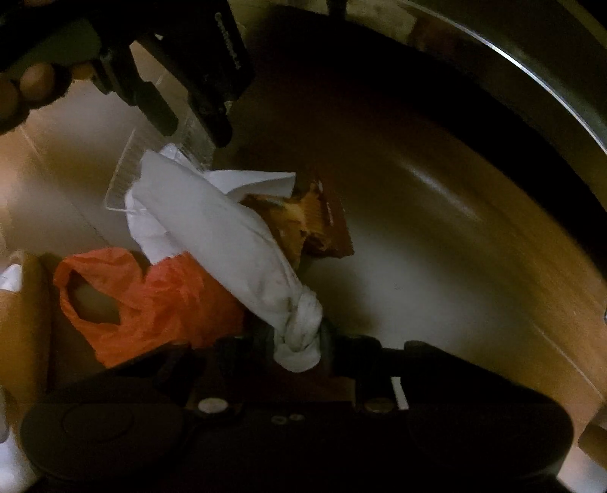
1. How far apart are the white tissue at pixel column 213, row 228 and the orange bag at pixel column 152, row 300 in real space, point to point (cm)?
Approx. 8 centimetres.
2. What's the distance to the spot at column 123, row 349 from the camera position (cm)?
Approx. 17 centimetres.
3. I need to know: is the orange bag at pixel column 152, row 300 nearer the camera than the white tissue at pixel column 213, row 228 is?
Nope.
